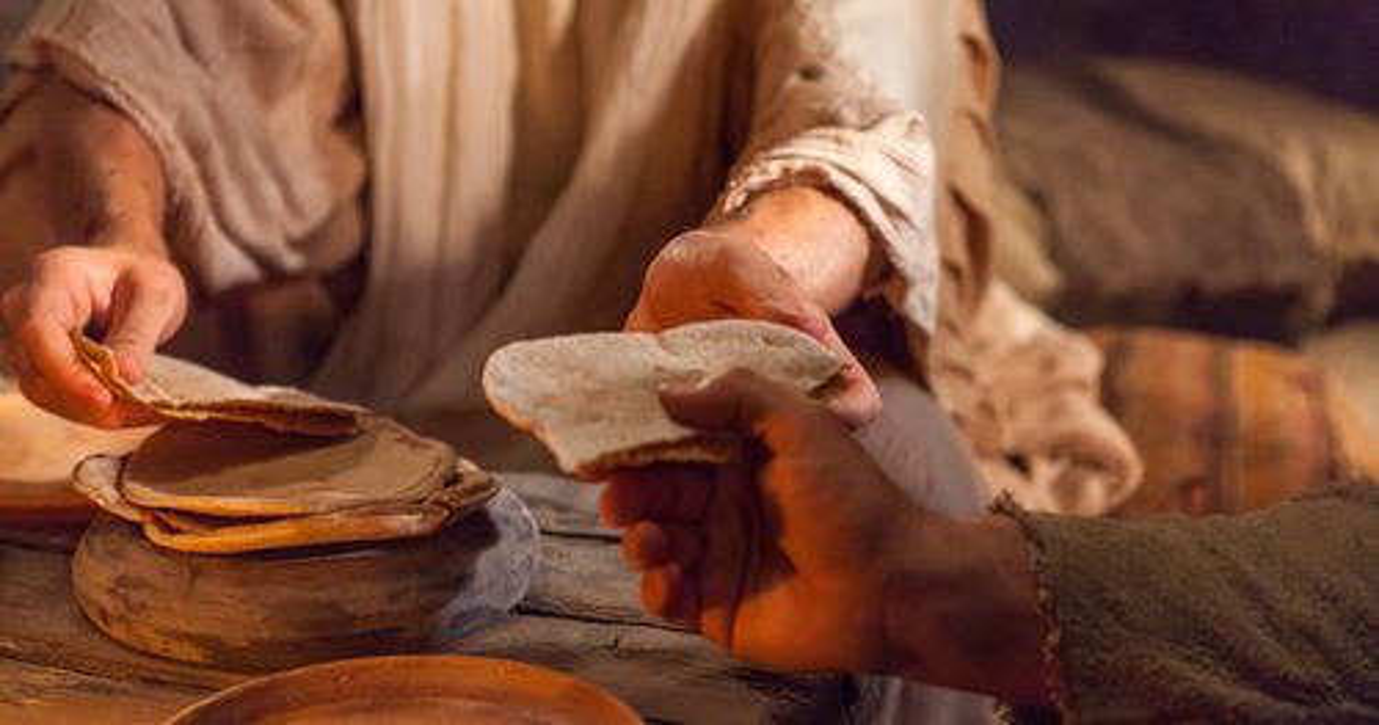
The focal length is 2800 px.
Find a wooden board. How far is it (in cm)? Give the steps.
Position in the image: (304, 591)
Edge pixels: (78, 602), (530, 574)
Apparent size = √((530 - 78)² + (602 - 574)²) = 453 px
Real size ≈ 17.6 cm
Distance = focal length × real size / apparent size = 2800 × 17.6 / 453 = 108.8 cm
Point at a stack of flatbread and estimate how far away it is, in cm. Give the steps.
Position in the image: (268, 470)
Edge pixels: (86, 458), (489, 497)
Apparent size = √((489 - 86)² + (497 - 458)²) = 405 px
Real size ≈ 16.4 cm
Distance = focal length × real size / apparent size = 2800 × 16.4 / 405 = 113.4 cm
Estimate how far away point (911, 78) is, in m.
1.454
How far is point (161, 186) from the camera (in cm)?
139.6
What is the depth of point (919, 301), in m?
1.367
